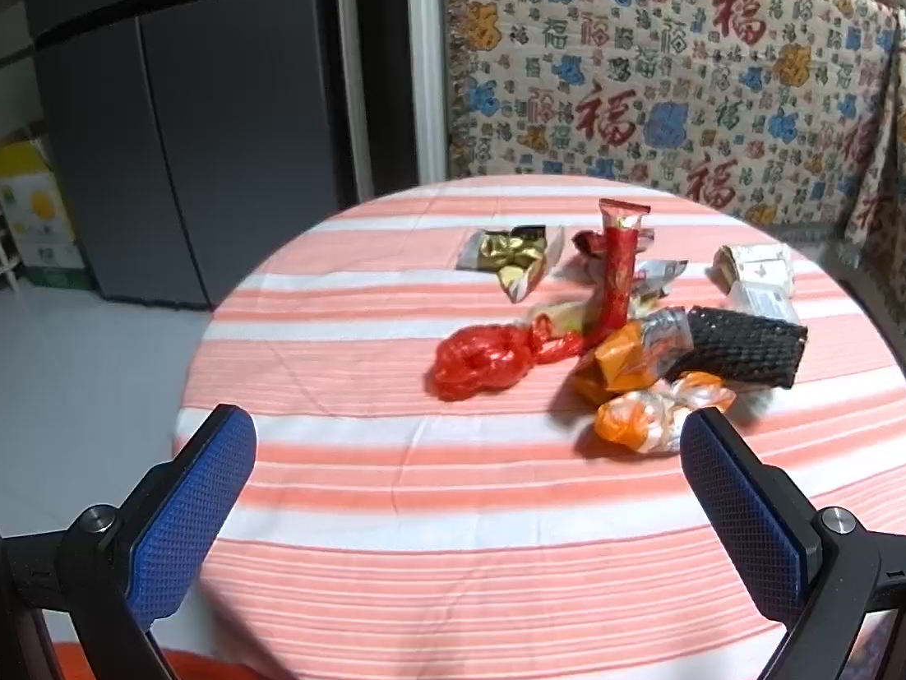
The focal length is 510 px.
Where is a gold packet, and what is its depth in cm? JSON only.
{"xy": [511, 252], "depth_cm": 47.3}
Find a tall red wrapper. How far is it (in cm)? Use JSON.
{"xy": [618, 265], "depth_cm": 36.3}
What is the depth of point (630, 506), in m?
0.273
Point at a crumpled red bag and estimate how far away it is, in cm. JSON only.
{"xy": [483, 359], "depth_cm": 34.2}
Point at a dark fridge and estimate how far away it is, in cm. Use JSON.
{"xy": [182, 10], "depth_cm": 71.4}
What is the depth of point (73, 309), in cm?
116.3
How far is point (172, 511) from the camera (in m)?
0.066
